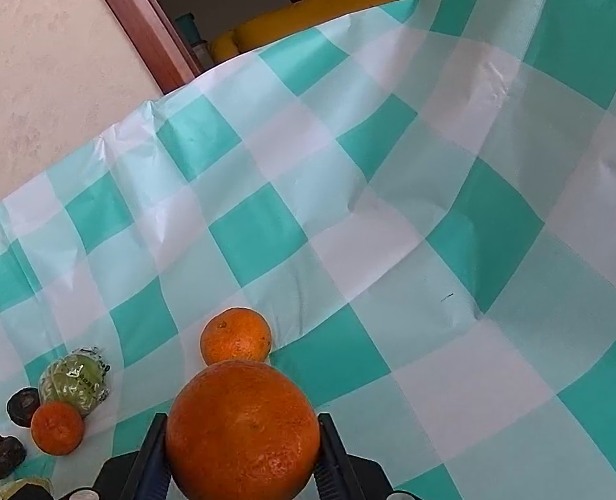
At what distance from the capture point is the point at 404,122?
24.4cm

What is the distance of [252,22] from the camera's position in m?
1.208

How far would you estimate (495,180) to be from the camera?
184 mm

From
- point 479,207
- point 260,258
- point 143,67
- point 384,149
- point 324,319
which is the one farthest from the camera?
point 143,67

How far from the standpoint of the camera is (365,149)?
0.277 meters

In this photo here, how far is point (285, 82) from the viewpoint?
12.57 inches

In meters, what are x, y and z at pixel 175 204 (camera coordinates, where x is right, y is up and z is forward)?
(-0.108, 0.040, 0.322)

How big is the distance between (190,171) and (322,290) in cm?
16.3

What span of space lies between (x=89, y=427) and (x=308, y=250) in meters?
0.200

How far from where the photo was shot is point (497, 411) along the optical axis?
146 mm

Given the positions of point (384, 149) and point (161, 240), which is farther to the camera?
point (161, 240)

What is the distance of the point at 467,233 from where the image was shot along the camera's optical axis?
20.3cm

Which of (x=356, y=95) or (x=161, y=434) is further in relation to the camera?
(x=356, y=95)

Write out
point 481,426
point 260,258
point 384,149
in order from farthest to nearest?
point 260,258
point 384,149
point 481,426

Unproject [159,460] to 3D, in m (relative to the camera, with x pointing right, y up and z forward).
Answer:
(-0.038, -0.054, 0.089)

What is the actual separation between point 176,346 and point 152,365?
0.93 inches

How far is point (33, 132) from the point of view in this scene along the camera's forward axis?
60.6 cm

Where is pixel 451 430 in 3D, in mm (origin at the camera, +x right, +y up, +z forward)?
(62, -71, 148)

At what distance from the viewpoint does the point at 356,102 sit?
0.291 m

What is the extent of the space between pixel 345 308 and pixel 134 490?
174 mm

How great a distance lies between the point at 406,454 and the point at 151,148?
30.3 cm

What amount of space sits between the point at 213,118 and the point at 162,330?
181 millimetres
